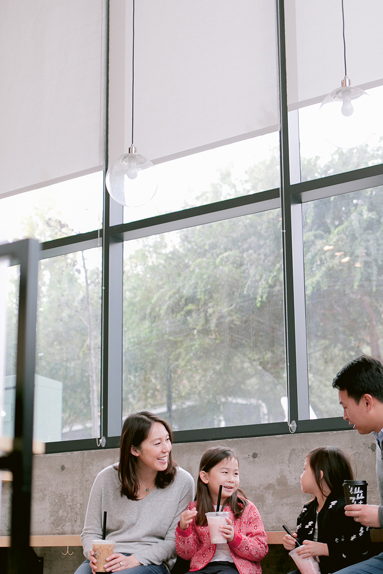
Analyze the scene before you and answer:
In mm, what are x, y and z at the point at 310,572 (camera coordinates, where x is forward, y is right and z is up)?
(2592, 412, -993)

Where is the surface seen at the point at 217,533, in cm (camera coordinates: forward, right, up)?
(272, 9, -89)

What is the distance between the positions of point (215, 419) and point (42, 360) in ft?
4.16

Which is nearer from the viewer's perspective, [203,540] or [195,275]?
[203,540]

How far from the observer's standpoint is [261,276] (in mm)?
3804

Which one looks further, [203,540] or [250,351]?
[250,351]

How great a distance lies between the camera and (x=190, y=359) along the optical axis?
156 inches

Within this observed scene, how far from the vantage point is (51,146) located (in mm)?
4630

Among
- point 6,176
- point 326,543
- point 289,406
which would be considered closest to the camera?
point 326,543

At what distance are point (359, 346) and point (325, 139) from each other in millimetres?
1000

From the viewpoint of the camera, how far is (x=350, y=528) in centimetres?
255

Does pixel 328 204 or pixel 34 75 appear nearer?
pixel 328 204

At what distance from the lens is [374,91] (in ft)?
12.0

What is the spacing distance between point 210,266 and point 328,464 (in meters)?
1.49

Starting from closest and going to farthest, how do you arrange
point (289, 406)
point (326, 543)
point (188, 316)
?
point (326, 543) → point (289, 406) → point (188, 316)

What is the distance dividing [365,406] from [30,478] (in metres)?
1.50

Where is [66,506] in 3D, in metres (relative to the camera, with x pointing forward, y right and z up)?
(3.94, -0.65, -1.14)

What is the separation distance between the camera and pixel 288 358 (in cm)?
350

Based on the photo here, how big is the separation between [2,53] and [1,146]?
66 cm

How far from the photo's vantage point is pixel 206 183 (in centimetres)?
405

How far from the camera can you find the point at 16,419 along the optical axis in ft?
4.40

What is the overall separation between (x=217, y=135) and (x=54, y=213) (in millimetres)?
1197

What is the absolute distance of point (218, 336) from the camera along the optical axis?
12.8 ft
